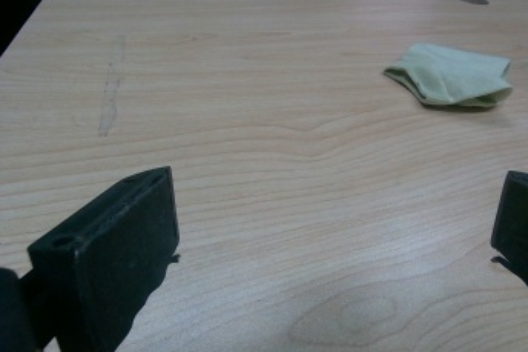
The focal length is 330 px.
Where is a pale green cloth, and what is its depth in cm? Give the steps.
Pixel: (452, 76)
Opposite edges: (388, 66), (512, 90)
Size in the image = √((512 - 388)² + (90 - 66)²) = 126 px
True size ≈ 9.3 cm
Distance = focal length × true size / size in the image = 330 × 9.3 / 126 = 24.4 cm
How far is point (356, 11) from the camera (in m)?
0.41
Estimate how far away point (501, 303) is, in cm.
13.9
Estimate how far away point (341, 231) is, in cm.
16.0
